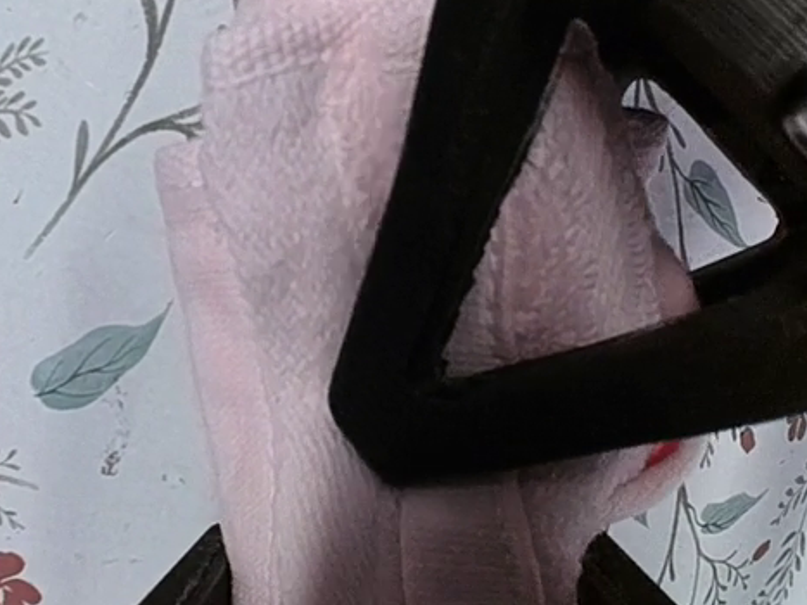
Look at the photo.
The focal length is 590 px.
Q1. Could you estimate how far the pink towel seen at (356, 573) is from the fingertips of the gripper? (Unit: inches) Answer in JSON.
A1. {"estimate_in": 1.0}

